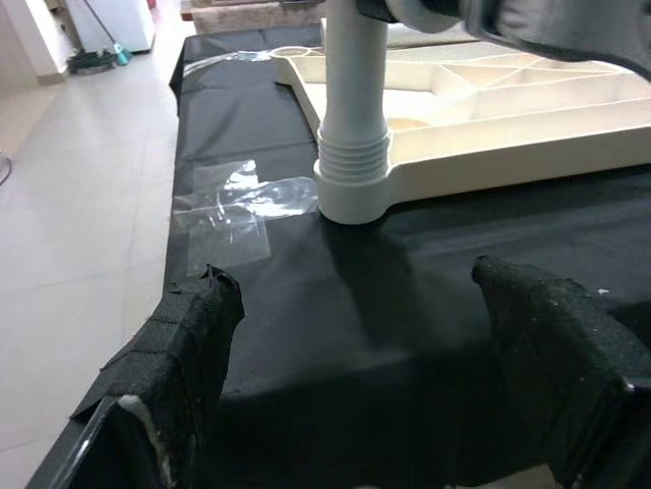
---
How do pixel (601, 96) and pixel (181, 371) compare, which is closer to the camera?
Pixel (181, 371) sits closer.

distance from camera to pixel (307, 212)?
It's about 326 mm away.

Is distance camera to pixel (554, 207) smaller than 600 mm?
yes

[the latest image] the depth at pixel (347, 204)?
It's about 300 mm away.

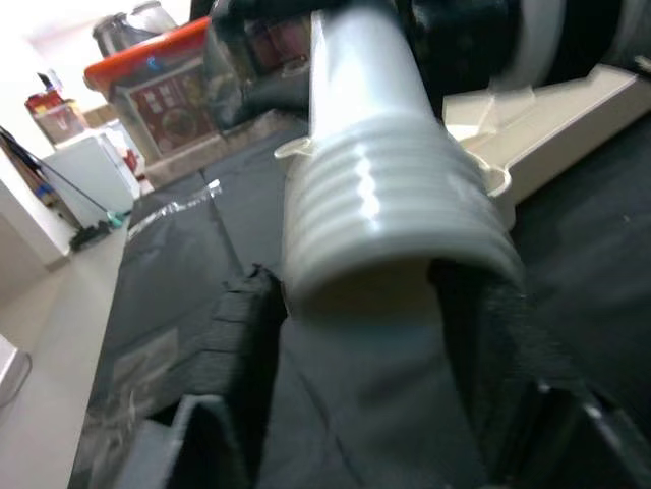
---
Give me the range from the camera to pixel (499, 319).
It's roughly 75 mm from the lens.

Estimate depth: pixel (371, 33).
The camera is 139 mm from pixel (371, 33).

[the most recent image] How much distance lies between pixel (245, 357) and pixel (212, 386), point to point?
They're about 8 mm apart.

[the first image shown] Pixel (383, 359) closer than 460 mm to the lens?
yes

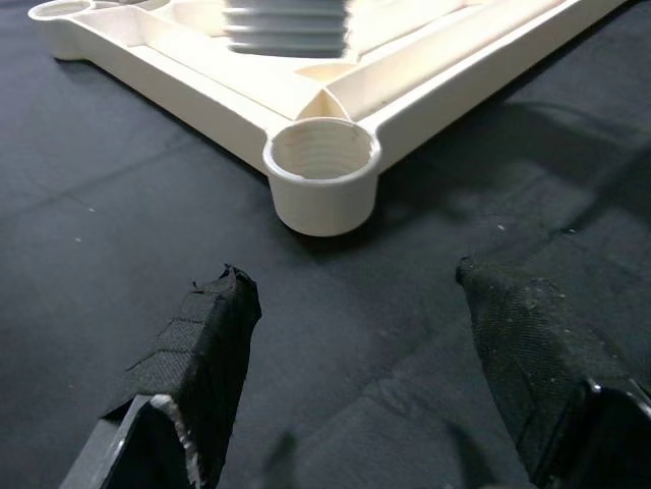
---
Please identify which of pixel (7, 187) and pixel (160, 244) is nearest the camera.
The closer one is pixel (160, 244).

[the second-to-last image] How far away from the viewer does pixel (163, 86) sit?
Roughly 1133 mm.

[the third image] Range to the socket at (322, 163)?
It's 220 mm away.

